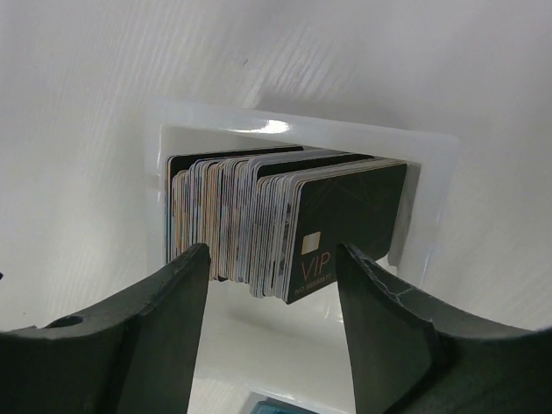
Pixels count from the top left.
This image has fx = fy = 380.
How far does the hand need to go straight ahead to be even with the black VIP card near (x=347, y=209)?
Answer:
About 1 inch along the axis.
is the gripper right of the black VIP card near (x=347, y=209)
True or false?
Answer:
False.
